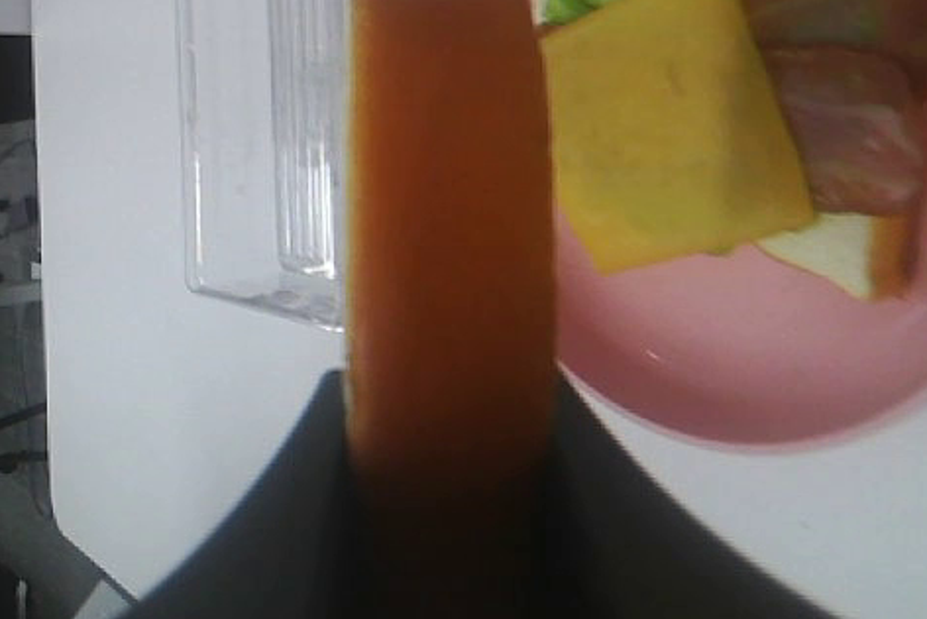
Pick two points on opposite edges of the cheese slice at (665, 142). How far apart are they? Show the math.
Real span ≈ 7.8 cm
Endpoints: (615, 3), (705, 250)
Span in pixels = √((705 - 615)² + (250 - 3)²) = 263 px
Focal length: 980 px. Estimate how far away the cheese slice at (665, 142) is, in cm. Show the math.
Distance from the camera = focal length · real span / span in pixels = 980 · 7.8 / 263 = 29.1 cm
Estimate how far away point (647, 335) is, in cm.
33.2
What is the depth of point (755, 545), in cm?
31.4
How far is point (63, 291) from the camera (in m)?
0.741
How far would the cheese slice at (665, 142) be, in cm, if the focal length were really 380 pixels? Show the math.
Distance from the camera = focal length · real span / span in pixels = 380 · 7.8 / 263 = 11.3 cm
